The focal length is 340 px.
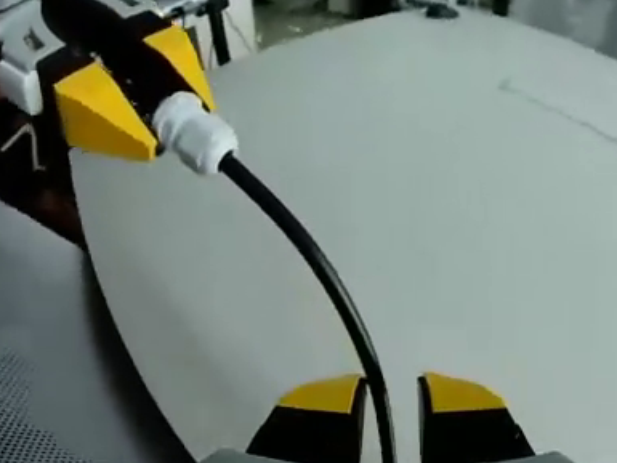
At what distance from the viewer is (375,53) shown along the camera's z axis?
55.8 cm

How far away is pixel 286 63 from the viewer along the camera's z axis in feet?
1.84

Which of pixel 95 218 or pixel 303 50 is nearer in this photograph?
pixel 95 218

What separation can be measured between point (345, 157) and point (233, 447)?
0.28 meters

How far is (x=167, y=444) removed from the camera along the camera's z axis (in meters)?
0.18

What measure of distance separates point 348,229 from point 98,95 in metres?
0.21

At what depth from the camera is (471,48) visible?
1.868 feet

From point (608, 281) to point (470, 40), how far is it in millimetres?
640

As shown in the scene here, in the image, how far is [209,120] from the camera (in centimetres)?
10.0

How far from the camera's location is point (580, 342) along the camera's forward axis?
171mm

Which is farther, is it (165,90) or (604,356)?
(604,356)

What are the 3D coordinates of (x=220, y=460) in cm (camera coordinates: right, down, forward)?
(-2.1, 4.7, 5.7)

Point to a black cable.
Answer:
[327, 277]

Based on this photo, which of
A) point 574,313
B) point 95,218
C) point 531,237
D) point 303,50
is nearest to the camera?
point 574,313

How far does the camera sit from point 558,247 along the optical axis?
0.745ft

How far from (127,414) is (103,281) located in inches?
4.97

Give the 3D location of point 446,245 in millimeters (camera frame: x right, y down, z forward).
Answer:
(107, 12, 249)

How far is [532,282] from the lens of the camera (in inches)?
8.34
